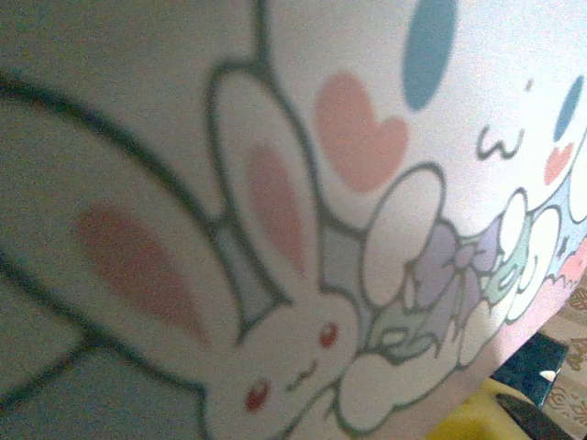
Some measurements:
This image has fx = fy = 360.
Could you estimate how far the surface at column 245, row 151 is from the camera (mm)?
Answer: Roughly 23 mm.
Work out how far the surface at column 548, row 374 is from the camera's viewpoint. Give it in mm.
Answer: About 364 mm from the camera.
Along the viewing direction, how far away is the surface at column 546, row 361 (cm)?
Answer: The camera is 36.4 cm from the surface at column 546, row 361.
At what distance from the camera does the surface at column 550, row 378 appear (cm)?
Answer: 36.8 cm, roughly.
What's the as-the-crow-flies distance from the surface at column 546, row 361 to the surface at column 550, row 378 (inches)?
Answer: Estimated: 0.8 in.
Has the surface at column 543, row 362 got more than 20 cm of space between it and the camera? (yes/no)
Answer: Yes.
